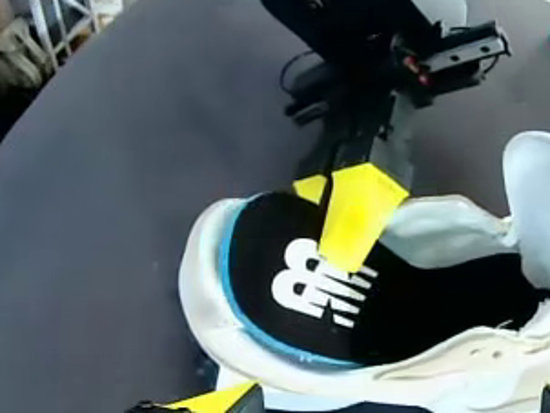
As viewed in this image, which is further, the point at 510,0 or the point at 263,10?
the point at 510,0

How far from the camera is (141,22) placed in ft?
1.511

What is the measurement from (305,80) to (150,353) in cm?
19.2

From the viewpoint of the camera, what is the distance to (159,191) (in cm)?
29.8

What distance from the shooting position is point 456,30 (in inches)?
6.02

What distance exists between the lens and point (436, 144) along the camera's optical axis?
0.320 meters

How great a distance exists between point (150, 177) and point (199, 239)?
0.607 feet

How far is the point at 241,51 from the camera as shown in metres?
0.404

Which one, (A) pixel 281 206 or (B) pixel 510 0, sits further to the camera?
(B) pixel 510 0

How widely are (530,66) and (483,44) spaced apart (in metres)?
0.397

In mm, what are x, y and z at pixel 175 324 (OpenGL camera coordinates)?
(-69, -73, -239)

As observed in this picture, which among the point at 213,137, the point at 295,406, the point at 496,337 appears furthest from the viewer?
the point at 213,137

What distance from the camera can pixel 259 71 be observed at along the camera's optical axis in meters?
0.380

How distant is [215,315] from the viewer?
142 millimetres

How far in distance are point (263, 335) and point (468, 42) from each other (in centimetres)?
14.6

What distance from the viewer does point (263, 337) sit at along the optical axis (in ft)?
0.449

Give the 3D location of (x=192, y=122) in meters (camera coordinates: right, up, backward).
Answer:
(-0.079, 0.075, -0.341)

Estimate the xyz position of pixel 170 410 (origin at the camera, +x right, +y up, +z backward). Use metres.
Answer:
(-0.029, -0.046, -0.081)

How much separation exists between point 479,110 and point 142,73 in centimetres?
36.4

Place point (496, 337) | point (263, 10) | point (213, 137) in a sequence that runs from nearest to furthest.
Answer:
1. point (496, 337)
2. point (213, 137)
3. point (263, 10)

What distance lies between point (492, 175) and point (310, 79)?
196 mm

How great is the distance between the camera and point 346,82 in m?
0.192

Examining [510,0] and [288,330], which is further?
[510,0]
